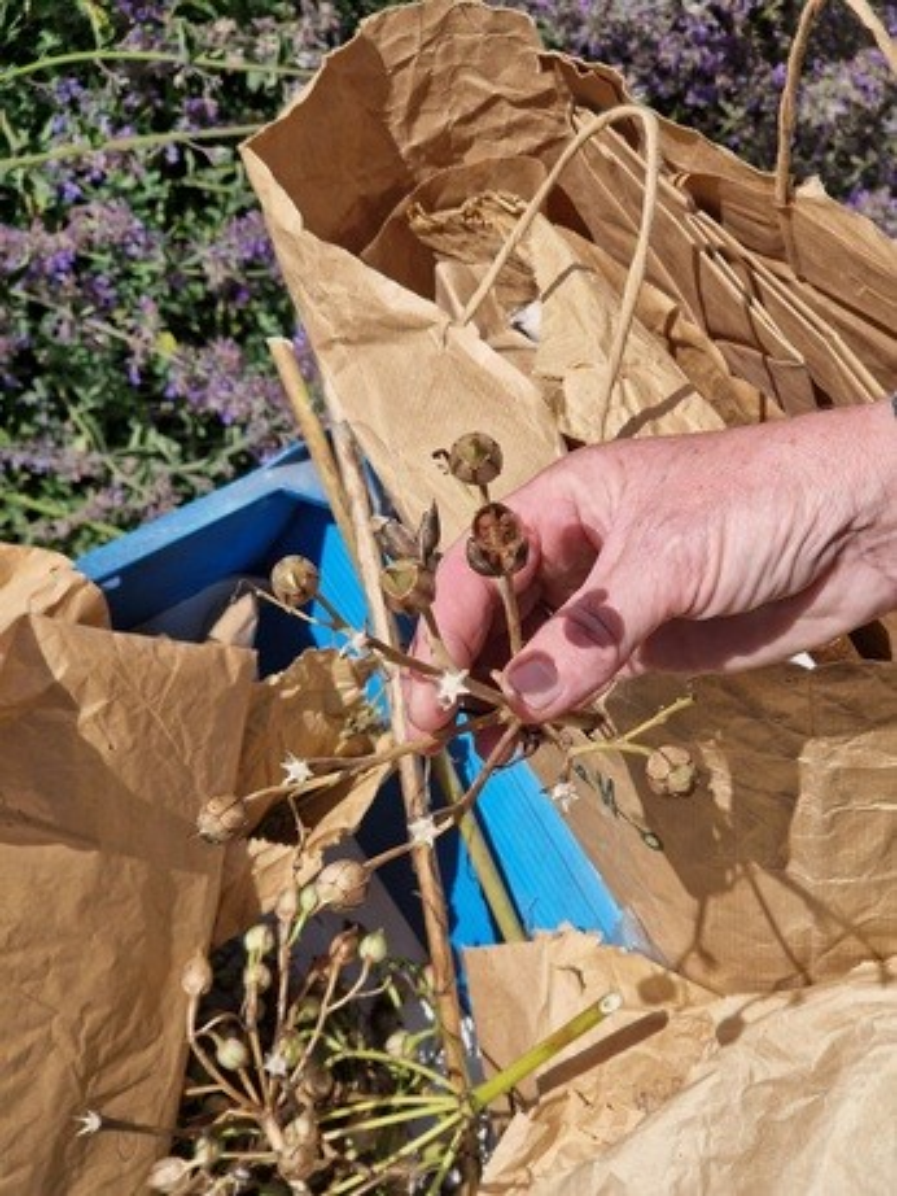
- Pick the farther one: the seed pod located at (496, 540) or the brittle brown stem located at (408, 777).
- The brittle brown stem.
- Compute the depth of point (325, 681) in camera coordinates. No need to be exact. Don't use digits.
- One hundred nineteen centimetres.
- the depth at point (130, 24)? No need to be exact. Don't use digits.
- One hundred forty-two centimetres.
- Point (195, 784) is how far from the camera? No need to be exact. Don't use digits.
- One hundred nine centimetres.
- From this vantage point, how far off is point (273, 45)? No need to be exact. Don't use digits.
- One hundred forty centimetres.
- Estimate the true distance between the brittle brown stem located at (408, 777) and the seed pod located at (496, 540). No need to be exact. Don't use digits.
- Thirty-three centimetres.
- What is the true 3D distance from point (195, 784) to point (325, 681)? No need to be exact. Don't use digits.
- Twelve centimetres.
